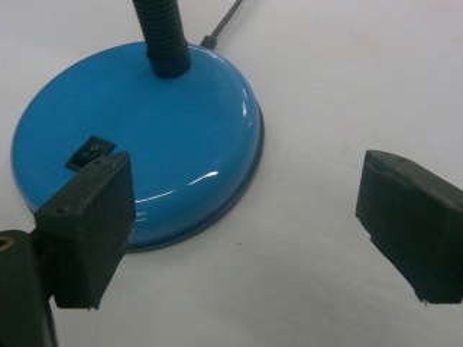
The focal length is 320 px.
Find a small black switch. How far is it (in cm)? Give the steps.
Pixel: (97, 148)
Edge pixels: (75, 169), (104, 141)
Size in the image = sqrt((104 - 75)^2 + (169 - 141)^2) = 40 px
Actual size ≈ 2.0 cm
Distance = focal length * actual size / size in the image = 320 * 2.0 / 40 = 16.0 cm
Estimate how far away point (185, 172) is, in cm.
14.8
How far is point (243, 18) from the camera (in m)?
0.253
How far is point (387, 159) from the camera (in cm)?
9.0
